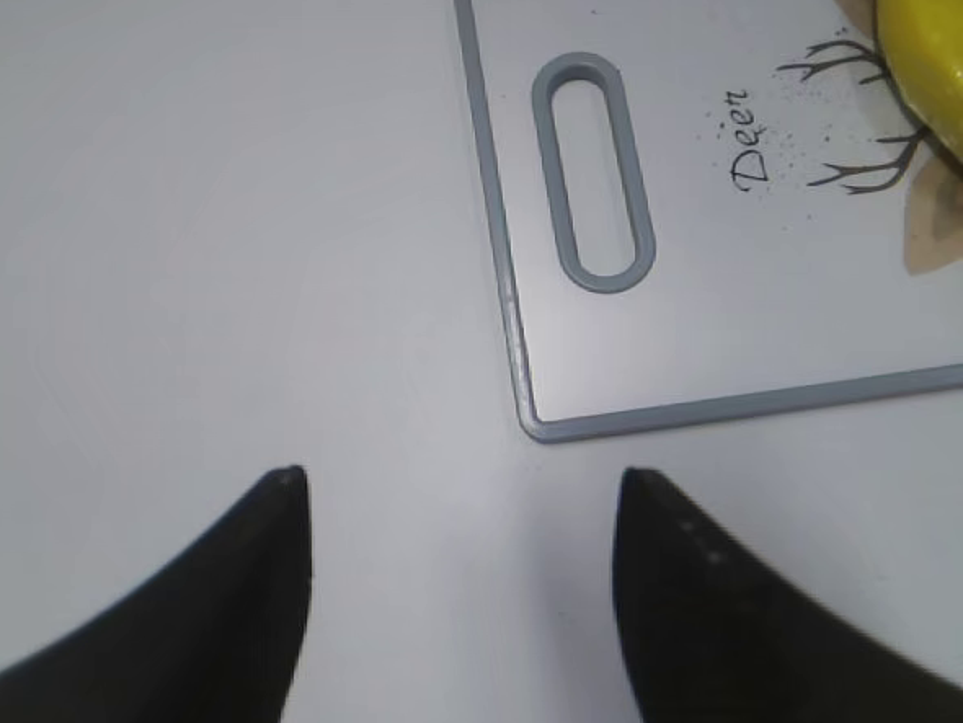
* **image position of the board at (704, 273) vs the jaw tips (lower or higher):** higher
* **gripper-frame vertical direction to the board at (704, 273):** down
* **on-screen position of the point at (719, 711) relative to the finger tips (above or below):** below
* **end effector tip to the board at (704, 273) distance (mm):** 245
